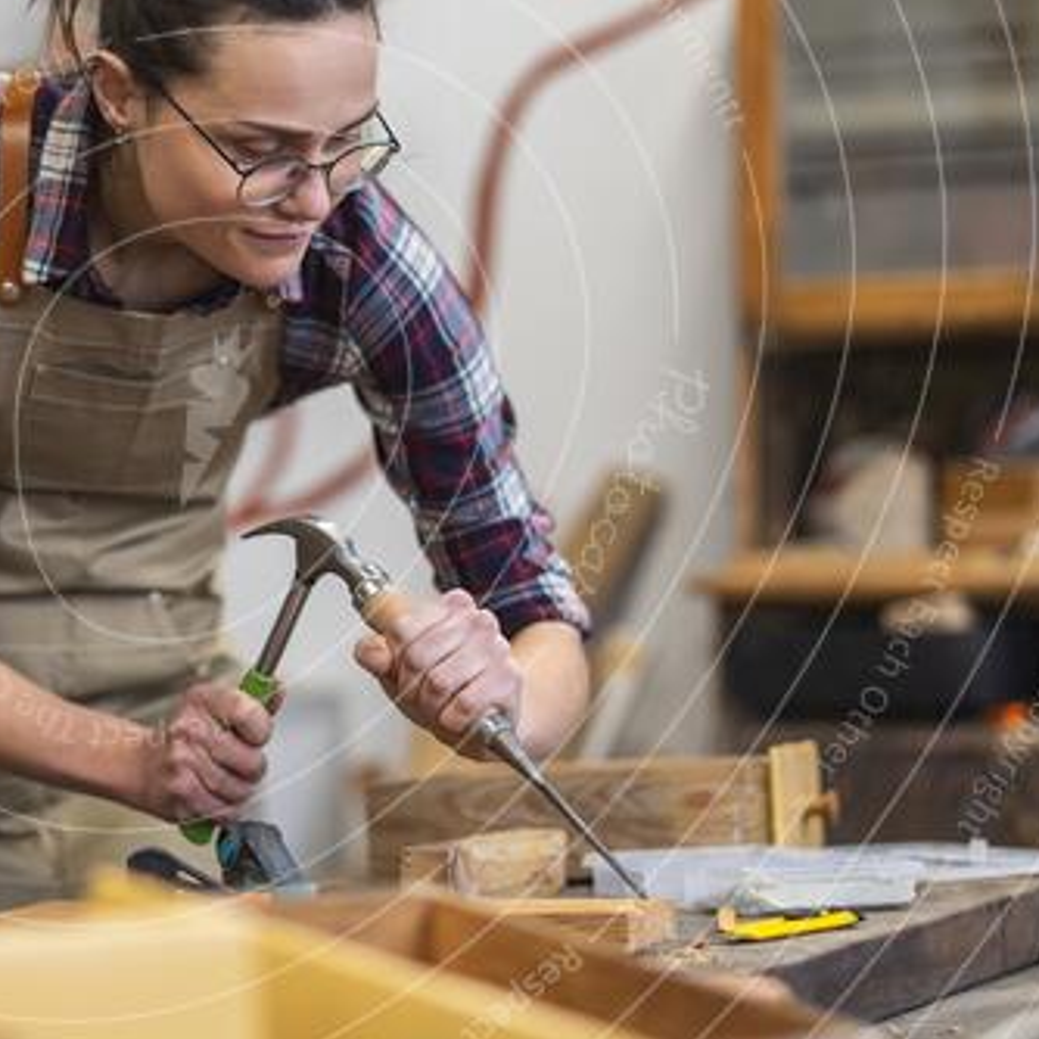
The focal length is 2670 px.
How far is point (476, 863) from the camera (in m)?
1.629
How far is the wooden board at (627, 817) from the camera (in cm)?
188.5
